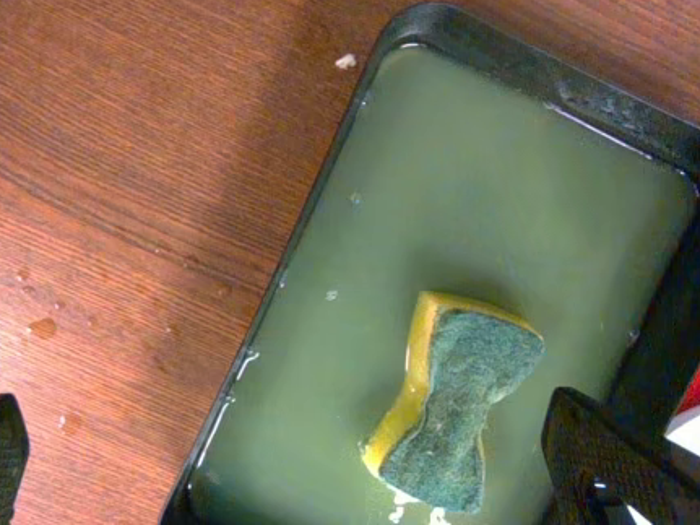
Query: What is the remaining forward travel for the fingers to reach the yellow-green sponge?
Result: 122 mm
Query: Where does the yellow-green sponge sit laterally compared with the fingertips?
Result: right 84 mm
